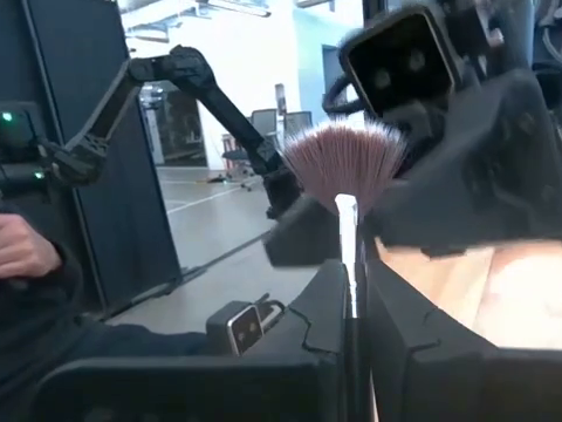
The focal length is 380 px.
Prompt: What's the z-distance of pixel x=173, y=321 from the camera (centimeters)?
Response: ~209.9 cm

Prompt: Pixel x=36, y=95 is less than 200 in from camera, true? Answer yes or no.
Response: yes

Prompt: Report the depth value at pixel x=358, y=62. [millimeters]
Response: ~182 mm

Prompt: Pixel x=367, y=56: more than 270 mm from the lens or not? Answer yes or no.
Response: no

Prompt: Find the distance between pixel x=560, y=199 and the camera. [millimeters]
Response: ~125 mm

